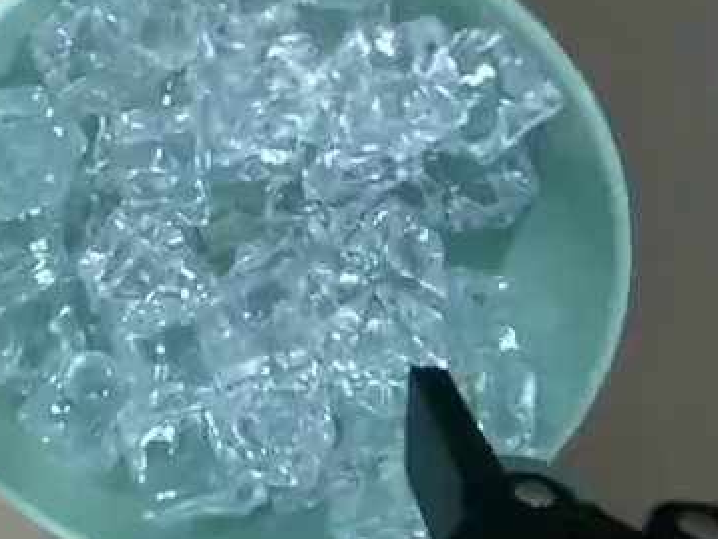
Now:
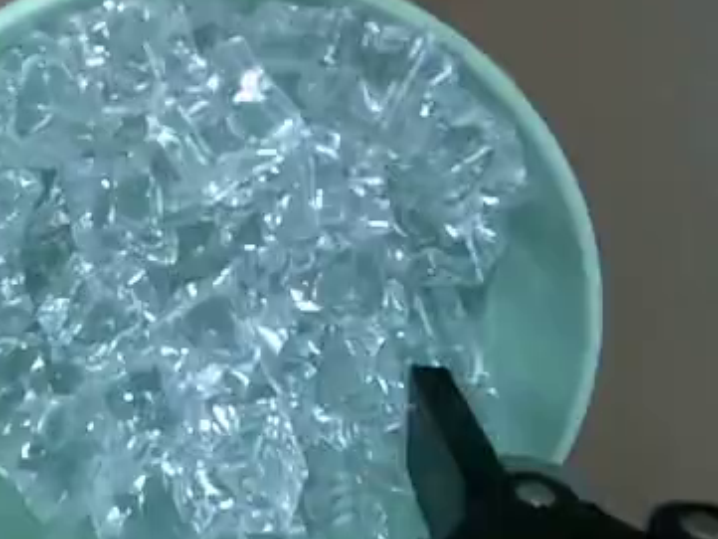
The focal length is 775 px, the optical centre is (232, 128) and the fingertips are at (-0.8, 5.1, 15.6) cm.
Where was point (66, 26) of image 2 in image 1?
out of view
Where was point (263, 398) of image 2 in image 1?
[296, 353]
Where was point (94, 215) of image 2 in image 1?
[136, 170]
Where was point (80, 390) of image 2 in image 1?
[115, 341]
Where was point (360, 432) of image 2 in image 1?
[396, 387]
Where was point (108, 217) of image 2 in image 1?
[150, 170]
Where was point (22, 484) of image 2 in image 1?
[48, 436]
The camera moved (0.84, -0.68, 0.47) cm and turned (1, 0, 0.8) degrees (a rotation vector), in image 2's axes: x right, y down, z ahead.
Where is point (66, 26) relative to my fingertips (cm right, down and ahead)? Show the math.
Same point in image 1: out of view, so can't triangulate
Depth ≈ 14.0 cm
Right of the camera = (x − centre x) × depth / focal length = (66 − 232) × 14.0 / 775 = -3.0 cm
Down from the camera = (y − centre y) × depth / focal length = (26 − 128) × 14.0 / 775 = -1.8 cm
From the fingertips = (right, down, depth) − fingertips = (-3.0, -1.8, 14.0) − (-0.8, 5.1, 15.6) = (-2.2, -6.9, -1.6) cm
Between the fingers? no
